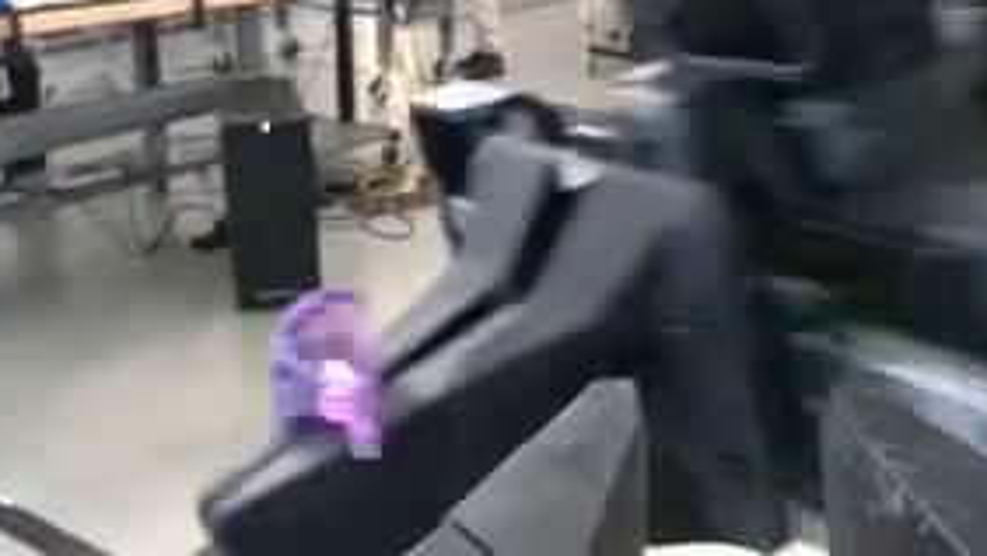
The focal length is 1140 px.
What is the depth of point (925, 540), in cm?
7.6
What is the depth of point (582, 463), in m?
0.08
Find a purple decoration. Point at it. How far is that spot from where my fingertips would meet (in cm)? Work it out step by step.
Where the fingertips would meet: pixel (745, 441), depth ≈ 11.0 cm
Purple decoration: pixel (320, 351), depth ≈ 16.8 cm
Forward = object depth - fingertip depth = 16.8 - 11.0 = 5.8 cm
Right of the fingertips ≈ -5.8 cm
Down from the fingertips ≈ -0.3 cm
Distance = √(forward² + right² + down²) = √(5.8² + (-5.8)² + (-0.3)²) = 8.2 cm
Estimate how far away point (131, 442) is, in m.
2.62
